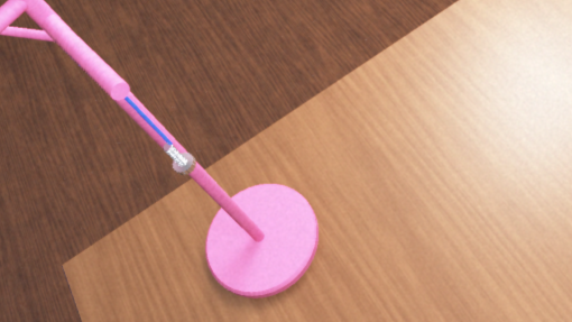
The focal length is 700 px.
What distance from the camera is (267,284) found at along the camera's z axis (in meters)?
0.70

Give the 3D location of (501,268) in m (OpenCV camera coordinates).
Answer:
(0.200, 0.100, 0.641)

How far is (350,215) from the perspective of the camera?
71.6cm

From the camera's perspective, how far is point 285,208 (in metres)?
0.73

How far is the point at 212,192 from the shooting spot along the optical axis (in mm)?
621

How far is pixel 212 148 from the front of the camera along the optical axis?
1.67 metres

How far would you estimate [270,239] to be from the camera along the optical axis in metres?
0.72

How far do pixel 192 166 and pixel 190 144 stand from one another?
49.89 inches

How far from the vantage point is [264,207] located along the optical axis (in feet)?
2.42

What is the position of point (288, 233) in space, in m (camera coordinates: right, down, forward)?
(0.003, 0.074, 0.714)

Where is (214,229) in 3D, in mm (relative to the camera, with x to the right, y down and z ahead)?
(-74, 72, 746)

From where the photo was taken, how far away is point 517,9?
0.76m

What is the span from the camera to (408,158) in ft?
2.38
